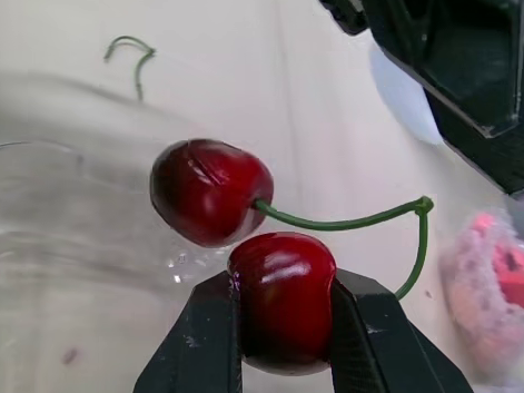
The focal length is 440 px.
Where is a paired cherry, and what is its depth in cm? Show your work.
Pixel: (210, 190)
Endpoints: (189, 240), (227, 145)
Size in pixels = sqrt((227 - 189)**2 + (240 - 145)**2) = 102 px
Real size ~ 2.6 cm
Depth = focal length * real size / size in pixels = 440 * 2.6 / 102 = 11.2 cm
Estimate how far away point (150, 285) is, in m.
0.273
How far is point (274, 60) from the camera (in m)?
0.422
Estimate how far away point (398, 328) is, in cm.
7.1
